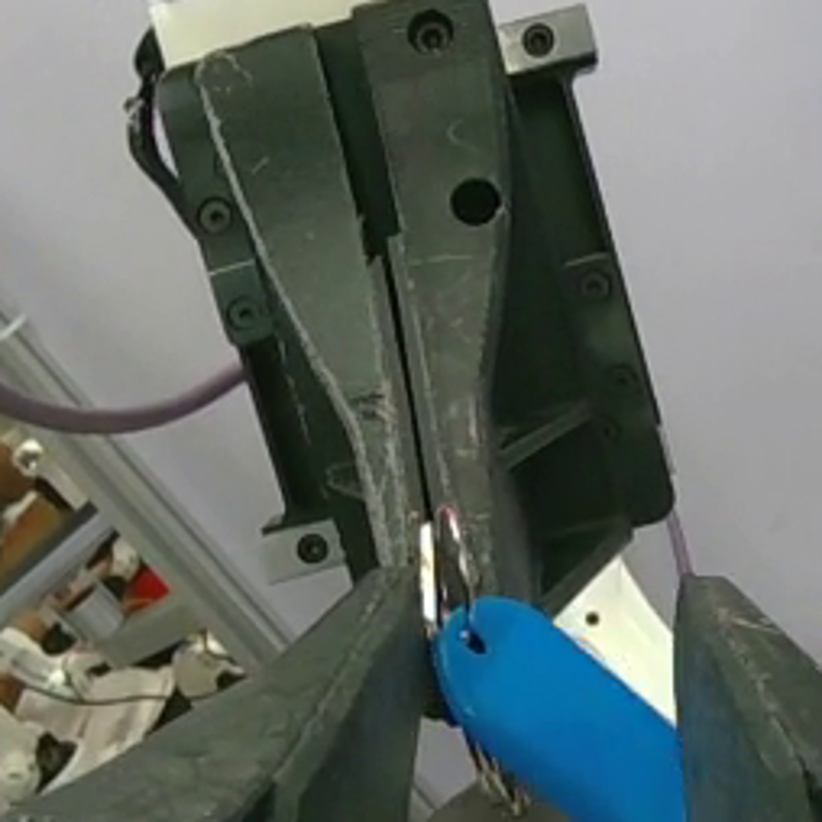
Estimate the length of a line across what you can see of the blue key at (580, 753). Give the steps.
Real size ≈ 1.5 cm
Edges: (544, 797), (632, 693)
Apparent size = sqrt((632 - 544)^2 + (797 - 693)^2) = 136 px
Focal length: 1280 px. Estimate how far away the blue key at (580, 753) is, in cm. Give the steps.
Depth = focal length * real size / apparent size = 1280 * 1.5 / 136 = 14.1 cm
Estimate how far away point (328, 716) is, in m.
0.097
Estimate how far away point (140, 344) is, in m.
0.743
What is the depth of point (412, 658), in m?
0.140
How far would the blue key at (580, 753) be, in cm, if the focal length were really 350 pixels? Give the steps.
Depth = focal length * real size / apparent size = 350 * 1.5 / 136 = 3.9 cm
